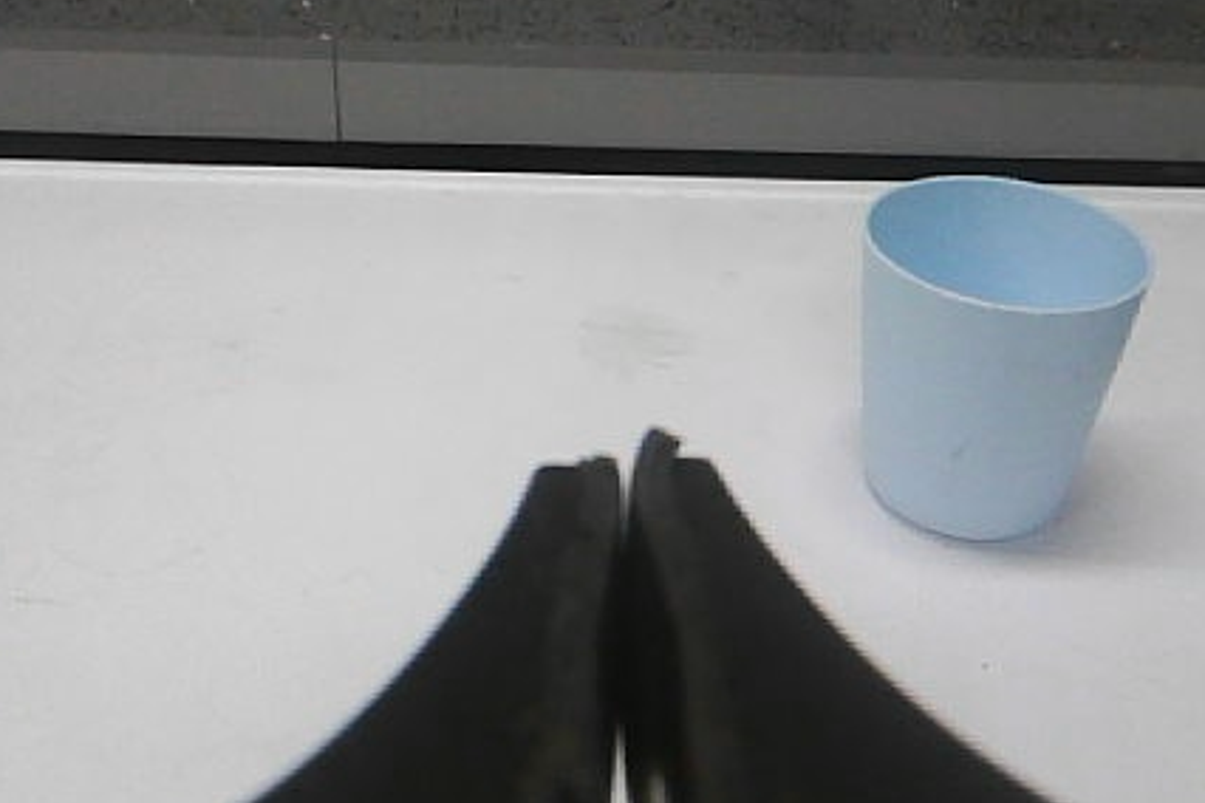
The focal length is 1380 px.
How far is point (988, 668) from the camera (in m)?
0.34
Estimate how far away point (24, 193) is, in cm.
54.6
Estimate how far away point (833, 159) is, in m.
0.60
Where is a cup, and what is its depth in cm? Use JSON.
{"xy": [999, 354], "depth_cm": 34.8}
